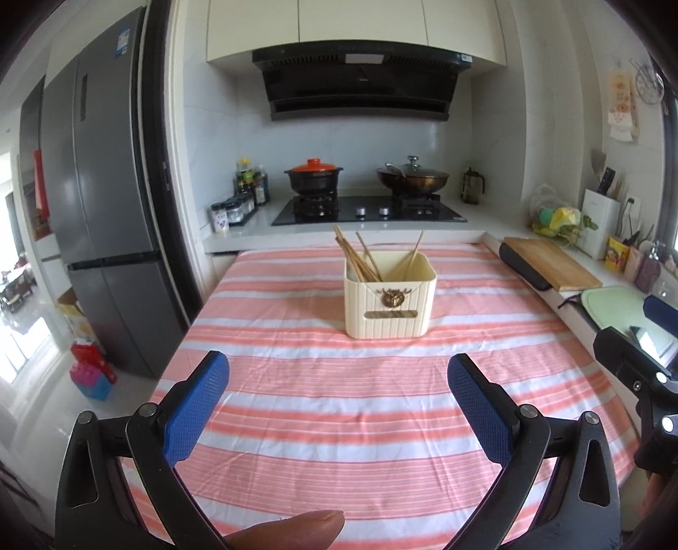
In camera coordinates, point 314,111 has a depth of 106.1 cm.
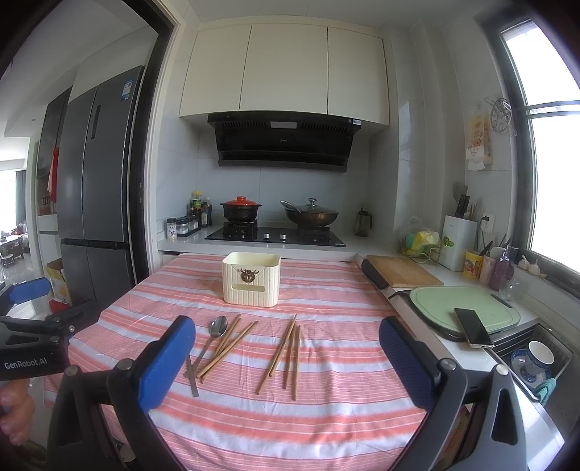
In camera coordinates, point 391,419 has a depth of 25.9 cm.
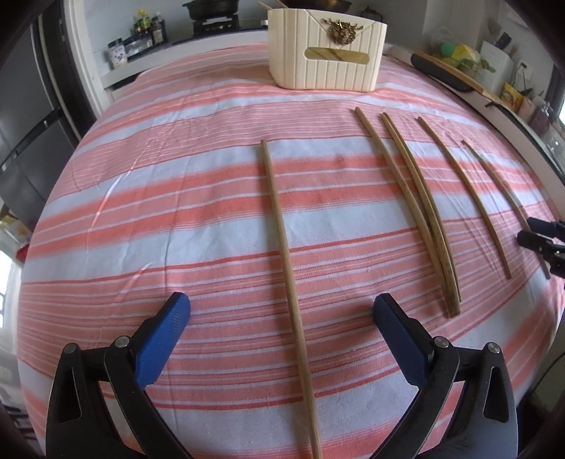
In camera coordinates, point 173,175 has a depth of 16.3 cm.
